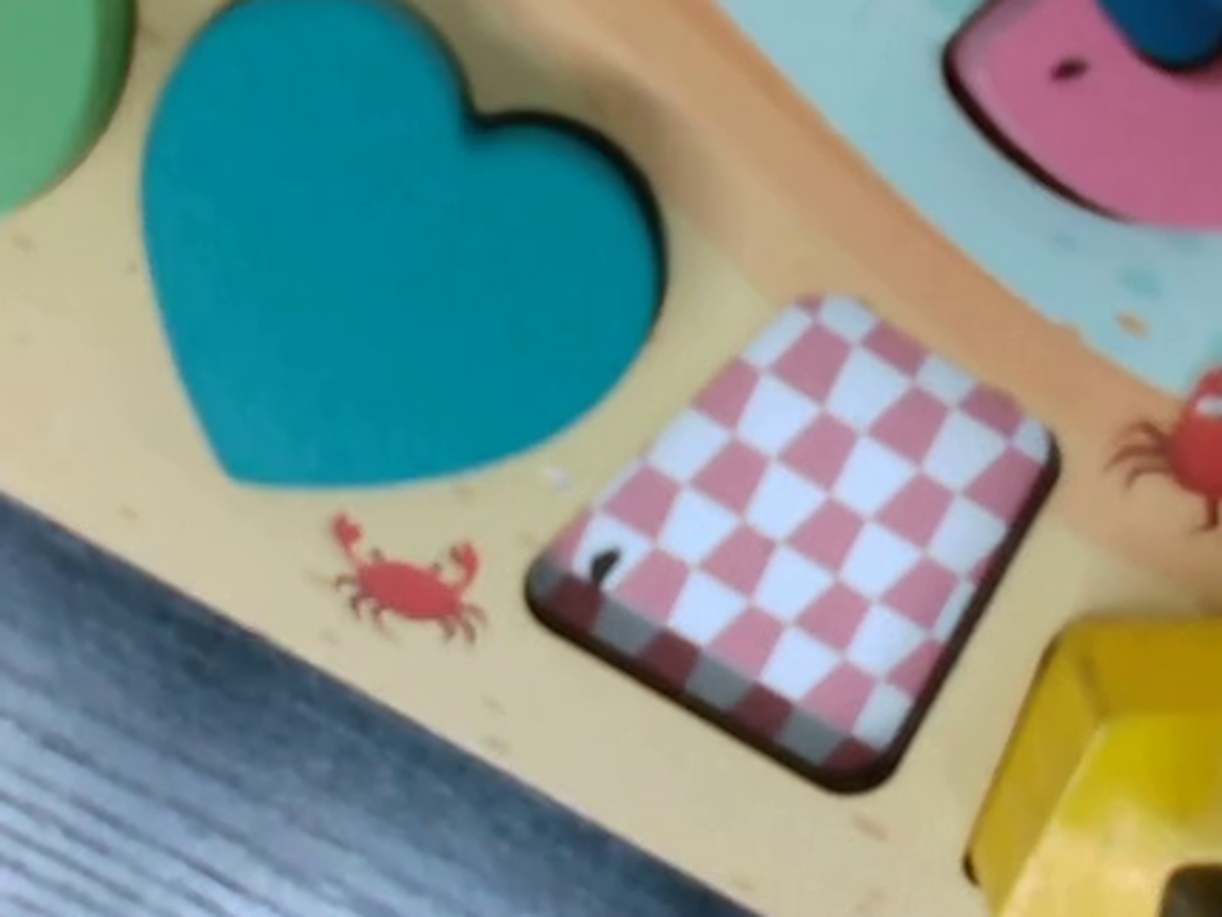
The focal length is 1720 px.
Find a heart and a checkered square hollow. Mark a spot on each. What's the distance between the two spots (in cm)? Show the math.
Heart: pixel (403, 283), depth ≈ 12.3 cm
Checkered square hollow: pixel (787, 568), depth ≈ 13.8 cm
Gap across the image ≈ 3.6 cm
Depth gap = 13.8 - 12.3 = 1.5 cm
Total distance = √(gap across the image² + depth gap²) = √(3.6² + 1.5²) = 3.9 cm
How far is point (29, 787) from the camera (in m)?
0.15
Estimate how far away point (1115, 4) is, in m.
0.12
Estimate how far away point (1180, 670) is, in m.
0.13
